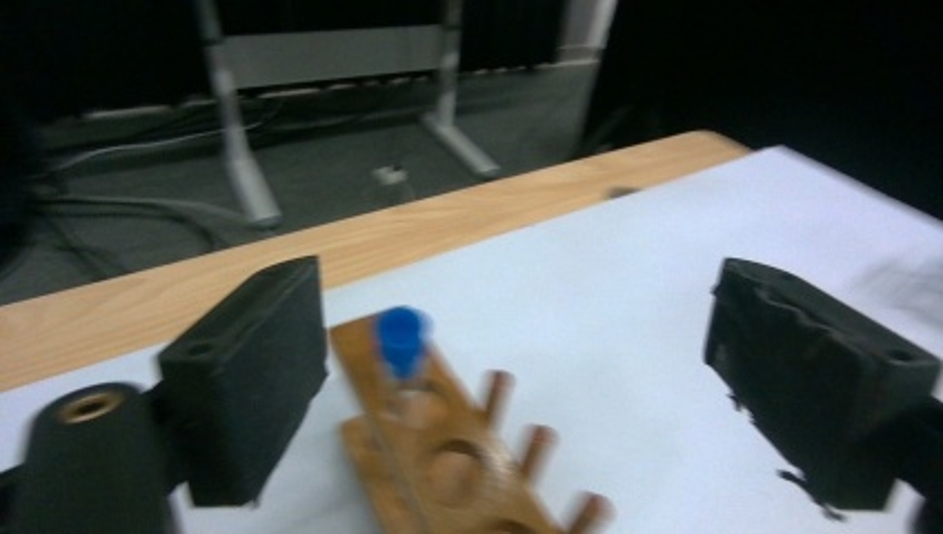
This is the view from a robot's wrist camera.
I'd like to know the width of the blue-capped tube. Report lengths in m. Digits only.
=> 0.013
